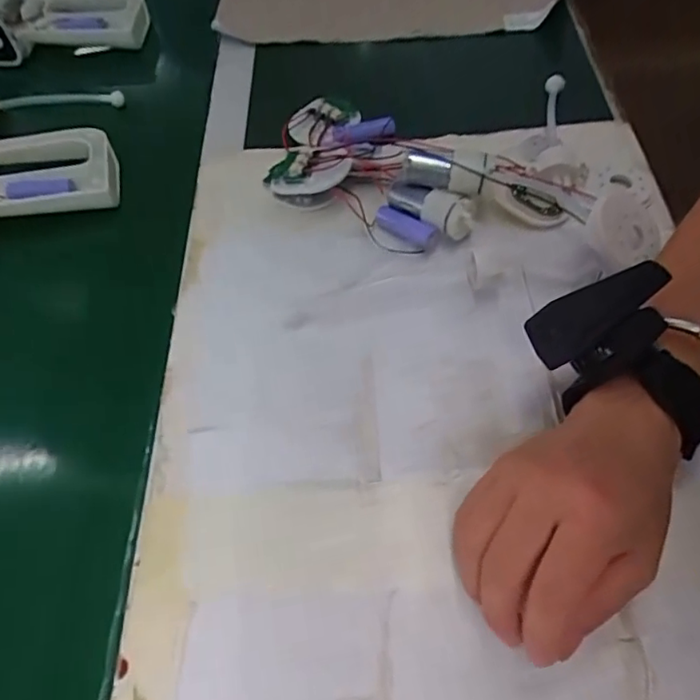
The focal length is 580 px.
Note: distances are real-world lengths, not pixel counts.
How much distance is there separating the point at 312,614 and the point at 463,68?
0.482 m

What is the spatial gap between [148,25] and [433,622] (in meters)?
0.625

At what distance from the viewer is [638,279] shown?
28.8cm

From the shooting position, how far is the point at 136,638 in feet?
0.927

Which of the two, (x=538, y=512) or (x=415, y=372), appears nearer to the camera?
(x=538, y=512)

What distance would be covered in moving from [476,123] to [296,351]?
0.332 meters

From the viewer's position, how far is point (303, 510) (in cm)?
30.8

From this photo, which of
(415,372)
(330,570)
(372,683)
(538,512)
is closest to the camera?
(538,512)

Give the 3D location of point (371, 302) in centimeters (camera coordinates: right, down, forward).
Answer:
(1.4, -3.0, 37.1)

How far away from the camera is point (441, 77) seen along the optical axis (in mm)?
535

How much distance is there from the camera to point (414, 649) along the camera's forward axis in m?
0.275

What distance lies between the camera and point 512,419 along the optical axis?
1.088ft

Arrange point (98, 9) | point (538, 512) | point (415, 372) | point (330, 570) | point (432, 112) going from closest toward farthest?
point (538, 512) < point (330, 570) < point (415, 372) < point (432, 112) < point (98, 9)

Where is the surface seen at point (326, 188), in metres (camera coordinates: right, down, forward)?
(-0.017, -0.114, 0.412)

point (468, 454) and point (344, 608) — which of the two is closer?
point (344, 608)

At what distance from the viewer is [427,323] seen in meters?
0.368

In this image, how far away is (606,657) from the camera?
267mm

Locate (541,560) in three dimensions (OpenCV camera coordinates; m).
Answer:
(0.077, 0.085, 0.235)

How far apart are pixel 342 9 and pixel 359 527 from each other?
0.582m

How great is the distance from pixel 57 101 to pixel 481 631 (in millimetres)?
556

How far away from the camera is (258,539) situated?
301 millimetres

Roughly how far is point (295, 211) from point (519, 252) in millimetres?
164

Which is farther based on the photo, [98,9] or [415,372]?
[98,9]
